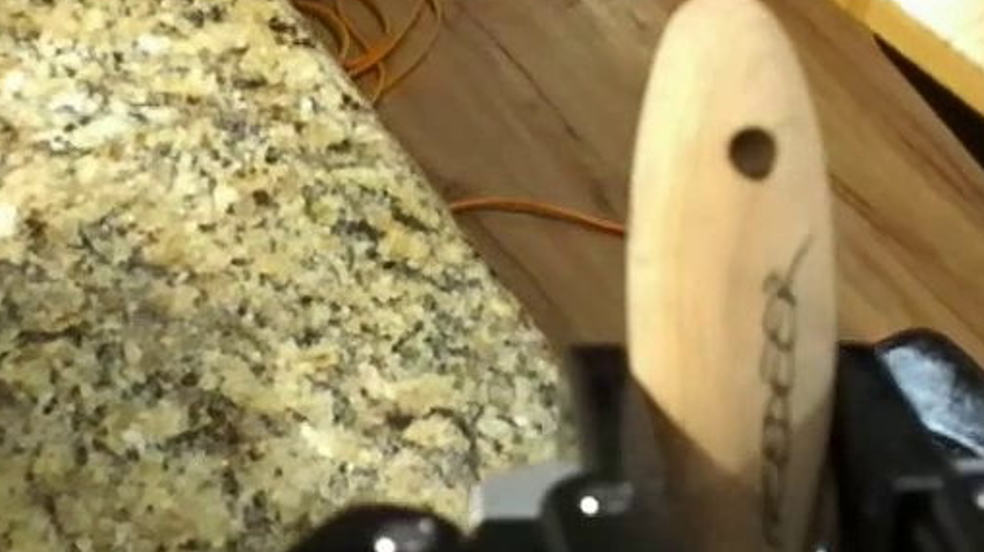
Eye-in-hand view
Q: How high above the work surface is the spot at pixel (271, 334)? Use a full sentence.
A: Measured up from the work surface, the spot at pixel (271, 334) is at 0 mm.
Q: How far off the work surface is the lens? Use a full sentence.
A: The lens's height over the work surface is 355 mm.
